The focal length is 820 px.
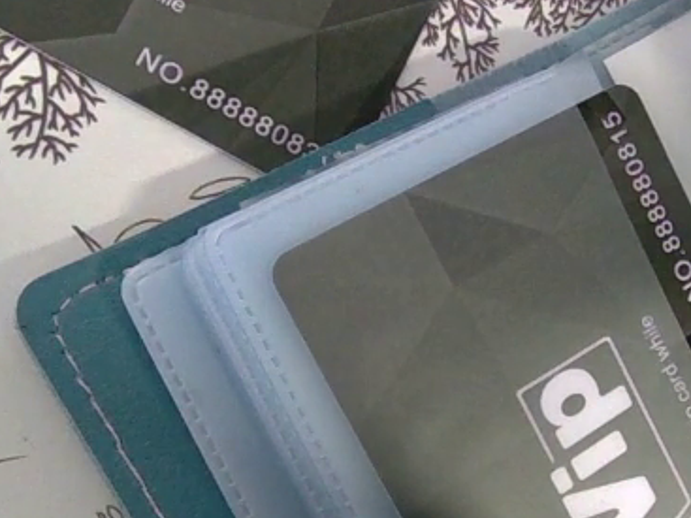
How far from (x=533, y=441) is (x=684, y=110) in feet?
0.163

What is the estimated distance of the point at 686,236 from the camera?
0.346 ft

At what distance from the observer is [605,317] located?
101 mm

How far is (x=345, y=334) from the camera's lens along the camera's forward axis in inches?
3.70

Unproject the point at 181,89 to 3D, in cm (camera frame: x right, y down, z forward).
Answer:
(-2.0, -2.1, 10.7)

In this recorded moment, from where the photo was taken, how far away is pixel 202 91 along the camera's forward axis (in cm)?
10.7

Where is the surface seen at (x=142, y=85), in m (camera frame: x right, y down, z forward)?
(-0.025, -0.021, 0.106)

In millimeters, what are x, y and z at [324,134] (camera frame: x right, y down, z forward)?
(-2, -16, 110)

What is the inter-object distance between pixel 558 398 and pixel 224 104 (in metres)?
0.056

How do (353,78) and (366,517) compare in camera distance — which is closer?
(366,517)

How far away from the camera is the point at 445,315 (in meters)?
0.097

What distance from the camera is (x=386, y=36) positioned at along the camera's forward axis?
0.115m

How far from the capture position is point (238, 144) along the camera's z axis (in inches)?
4.23

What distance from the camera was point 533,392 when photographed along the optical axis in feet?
0.321

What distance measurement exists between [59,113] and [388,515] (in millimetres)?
62

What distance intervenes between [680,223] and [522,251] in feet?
0.078

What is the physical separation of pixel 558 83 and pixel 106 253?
0.060m

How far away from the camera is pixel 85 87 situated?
104mm

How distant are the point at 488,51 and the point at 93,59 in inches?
2.10
